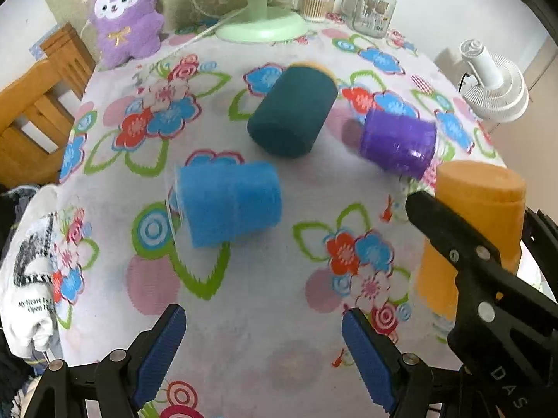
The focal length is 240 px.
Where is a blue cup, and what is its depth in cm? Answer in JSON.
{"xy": [224, 202], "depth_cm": 15.7}
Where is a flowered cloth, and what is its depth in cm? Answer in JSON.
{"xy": [263, 383], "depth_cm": 18.0}
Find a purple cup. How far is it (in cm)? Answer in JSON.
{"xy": [400, 144], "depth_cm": 17.8}
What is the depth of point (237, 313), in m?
0.196
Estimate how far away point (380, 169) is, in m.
0.227
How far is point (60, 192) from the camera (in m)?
0.232
